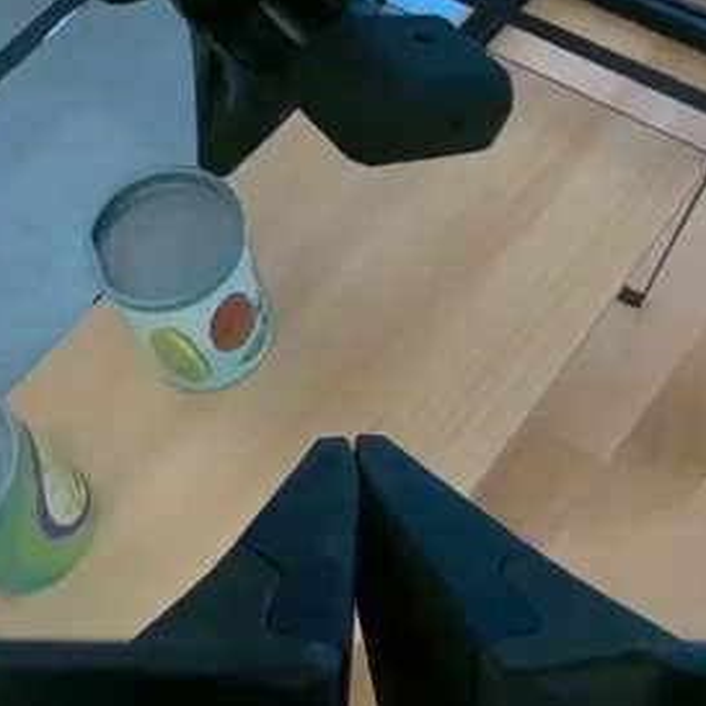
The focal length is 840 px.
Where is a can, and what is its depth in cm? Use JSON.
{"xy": [169, 228], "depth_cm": 33.2}
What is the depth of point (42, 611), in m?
0.348
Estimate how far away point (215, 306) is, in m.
0.325
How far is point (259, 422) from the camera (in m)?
0.374
